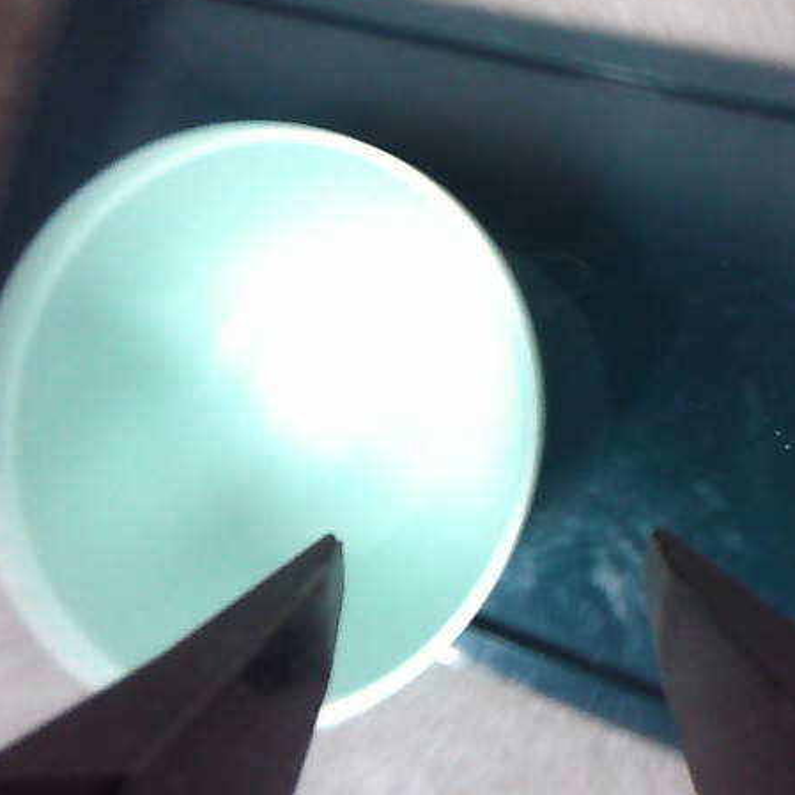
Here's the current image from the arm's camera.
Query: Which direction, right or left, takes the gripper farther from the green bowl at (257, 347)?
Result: right
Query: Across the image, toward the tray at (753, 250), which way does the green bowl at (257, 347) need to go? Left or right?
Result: right
